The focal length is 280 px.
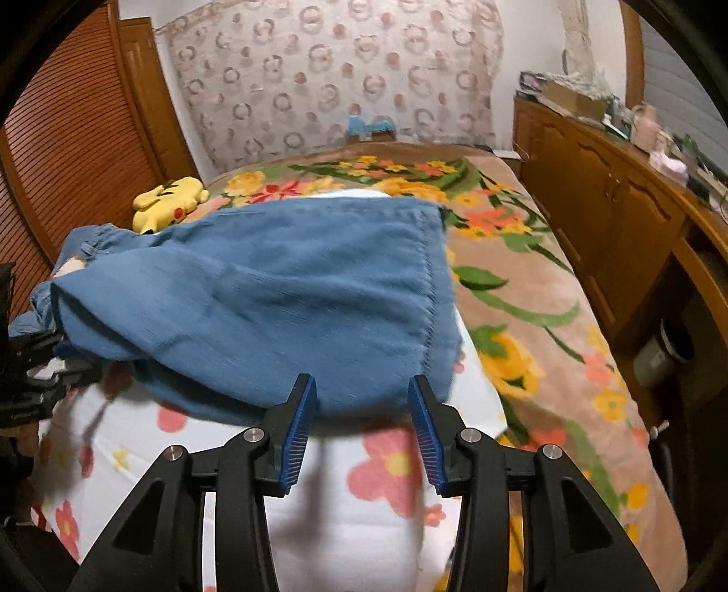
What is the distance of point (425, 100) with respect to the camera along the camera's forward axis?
4.765ft

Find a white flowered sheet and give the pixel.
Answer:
(387, 464)

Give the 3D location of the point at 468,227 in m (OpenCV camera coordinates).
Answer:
(0.300, -0.231, 0.708)

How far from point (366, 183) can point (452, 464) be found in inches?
40.55

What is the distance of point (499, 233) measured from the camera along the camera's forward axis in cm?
67.8

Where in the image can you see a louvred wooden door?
(68, 136)

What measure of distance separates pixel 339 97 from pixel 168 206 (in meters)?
1.33

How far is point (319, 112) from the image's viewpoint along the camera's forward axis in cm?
159.5

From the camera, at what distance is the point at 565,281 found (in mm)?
536

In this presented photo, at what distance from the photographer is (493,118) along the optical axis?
56.45 inches

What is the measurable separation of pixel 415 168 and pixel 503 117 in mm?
1145

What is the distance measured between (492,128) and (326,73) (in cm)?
115.4

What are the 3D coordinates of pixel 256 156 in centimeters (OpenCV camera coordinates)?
(-75.1, -118.1, 185.8)

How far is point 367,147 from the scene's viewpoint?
1.18 metres

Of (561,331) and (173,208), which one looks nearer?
(561,331)

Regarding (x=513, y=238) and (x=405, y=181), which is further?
(x=405, y=181)

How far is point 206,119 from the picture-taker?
1.58 m

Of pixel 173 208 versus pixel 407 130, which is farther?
pixel 407 130

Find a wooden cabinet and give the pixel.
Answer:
(605, 201)

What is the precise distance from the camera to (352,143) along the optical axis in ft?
5.13

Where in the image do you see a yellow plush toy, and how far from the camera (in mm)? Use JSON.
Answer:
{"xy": [169, 201], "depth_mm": 922}

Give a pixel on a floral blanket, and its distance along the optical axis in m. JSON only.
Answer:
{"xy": [523, 291], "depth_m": 0.533}
